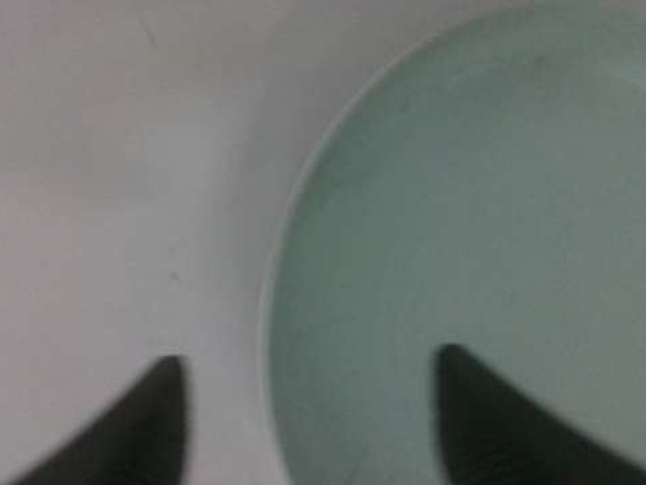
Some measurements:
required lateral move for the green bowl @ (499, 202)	right
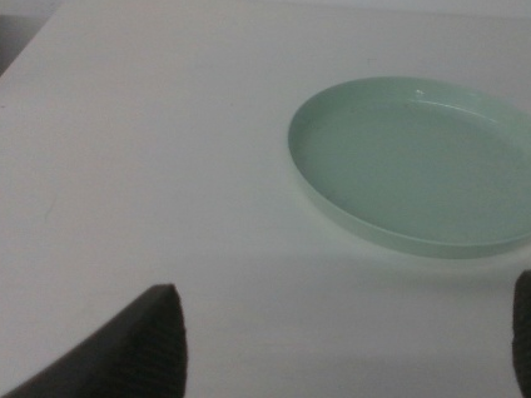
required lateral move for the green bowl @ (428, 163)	right
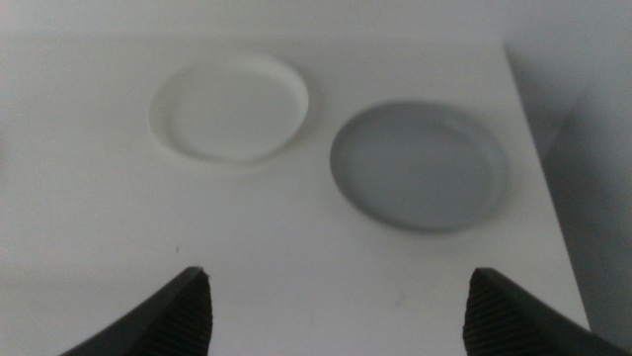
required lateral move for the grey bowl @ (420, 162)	right
